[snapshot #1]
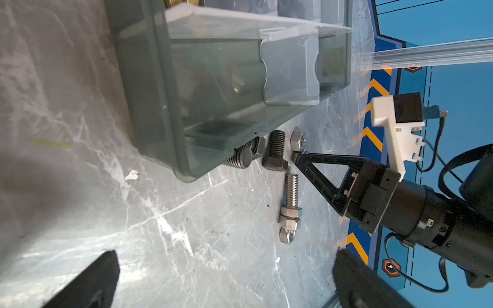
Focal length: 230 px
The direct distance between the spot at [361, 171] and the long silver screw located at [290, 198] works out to 8.7 cm.
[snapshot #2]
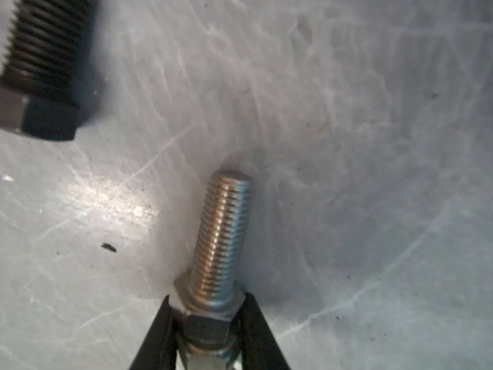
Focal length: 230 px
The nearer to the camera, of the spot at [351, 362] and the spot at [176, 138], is the spot at [176, 138].
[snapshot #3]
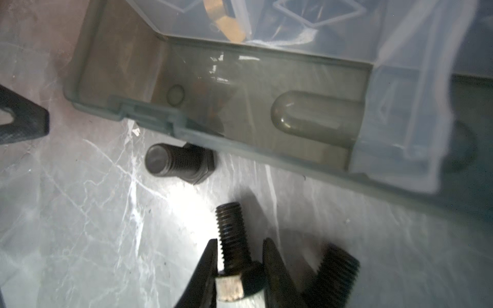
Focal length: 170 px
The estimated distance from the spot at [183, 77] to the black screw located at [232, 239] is 10.8 cm.
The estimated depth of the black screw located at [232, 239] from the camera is 8.8 cm.
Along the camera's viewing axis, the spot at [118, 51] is 10.4 cm out.
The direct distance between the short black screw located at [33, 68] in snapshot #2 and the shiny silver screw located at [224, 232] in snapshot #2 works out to 6.7 cm.
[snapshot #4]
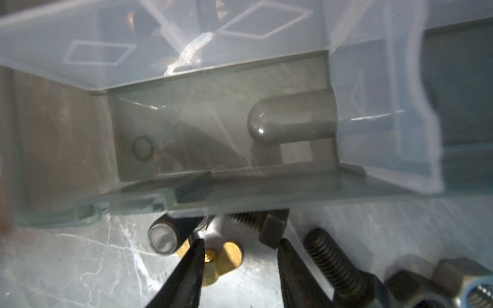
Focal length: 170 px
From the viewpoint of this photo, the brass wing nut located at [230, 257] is 10.8 cm away.
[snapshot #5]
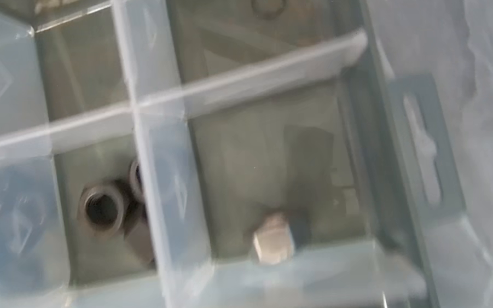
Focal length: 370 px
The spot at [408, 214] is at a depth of 11.2 cm.
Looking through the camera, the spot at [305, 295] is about 11.0 cm away.
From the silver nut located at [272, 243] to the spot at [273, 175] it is 3.3 cm.
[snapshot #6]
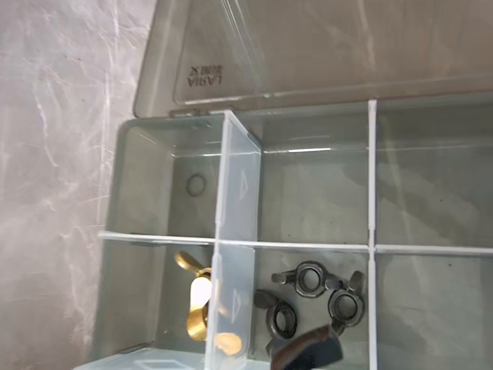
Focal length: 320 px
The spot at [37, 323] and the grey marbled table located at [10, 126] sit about 16.7 cm from each other.
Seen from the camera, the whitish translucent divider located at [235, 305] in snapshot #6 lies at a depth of 17.3 cm.
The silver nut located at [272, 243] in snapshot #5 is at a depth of 14.0 cm.
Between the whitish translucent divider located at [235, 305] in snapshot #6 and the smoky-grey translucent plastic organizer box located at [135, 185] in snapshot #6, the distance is 9.5 cm.
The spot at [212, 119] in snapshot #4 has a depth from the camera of 10.8 cm.
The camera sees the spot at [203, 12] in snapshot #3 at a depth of 9.5 cm.
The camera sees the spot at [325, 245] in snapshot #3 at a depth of 9.5 cm.
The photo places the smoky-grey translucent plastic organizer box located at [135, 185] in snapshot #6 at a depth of 21.2 cm.
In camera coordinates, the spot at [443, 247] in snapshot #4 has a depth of 9.3 cm.
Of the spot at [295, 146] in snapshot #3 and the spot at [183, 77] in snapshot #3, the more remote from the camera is the spot at [183, 77] in snapshot #3.
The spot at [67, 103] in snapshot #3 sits 16.1 cm from the camera.
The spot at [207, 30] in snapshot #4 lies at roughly 6.8 cm from the camera.
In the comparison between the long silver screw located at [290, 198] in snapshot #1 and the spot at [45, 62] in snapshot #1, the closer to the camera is the spot at [45, 62] in snapshot #1.
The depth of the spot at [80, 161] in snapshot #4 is 12.4 cm.
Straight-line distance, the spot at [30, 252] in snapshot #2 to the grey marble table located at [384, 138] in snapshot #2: 14.0 cm.
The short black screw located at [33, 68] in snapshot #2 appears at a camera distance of 4.8 cm.
